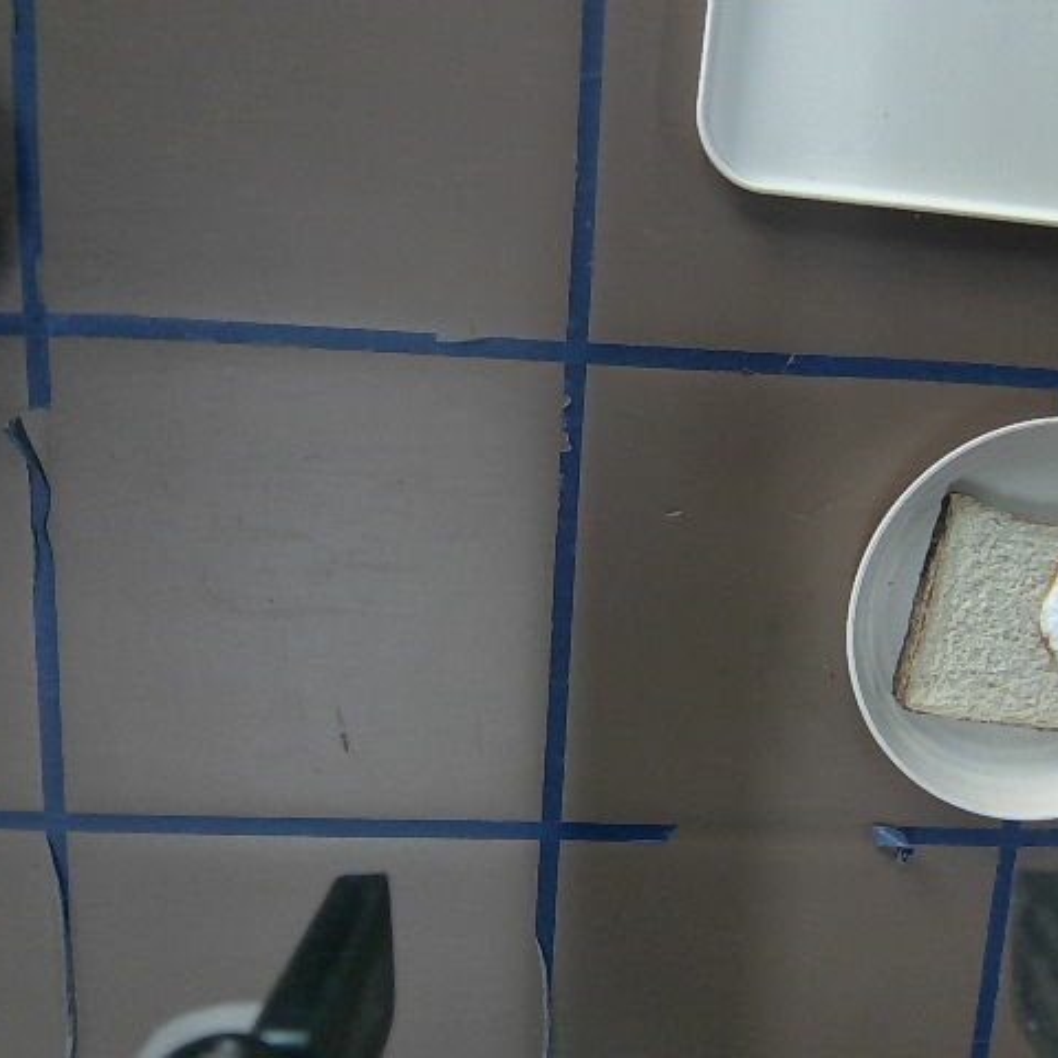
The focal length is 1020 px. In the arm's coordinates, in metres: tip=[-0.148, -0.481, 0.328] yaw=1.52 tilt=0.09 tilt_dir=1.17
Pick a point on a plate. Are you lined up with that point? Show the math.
Plate: pixel (1008, 776)
Where the gripper would land: (588, 555)
Error right in the picture ≈ 0.207 m
Error up in the picture ≈ -0.120 m
Picture right, in the arm's axes = (cos(yaw), sin(yaw)) = (cos(1.52), sin(1.52)) = (0.051, 0.999)
Picture up, in the arm's axes = (-sin(yaw), cos(yaw)) = (-0.999, 0.051)
Move = error right × picture right + error up × picture up = 0.207 × (0.051, 0.999) + (-0.120) × (-0.999, 0.051) = (0.130, 0.201) m
Goal = tip + move = (-0.148, -0.481) + (0.130, 0.201) = (-0.018, -0.280) m
Length of the move = √(0.130² + 0.201²) = 0.239 m
Lined up (within 0.02 m)? 0.239 ≥ 0.02, so no
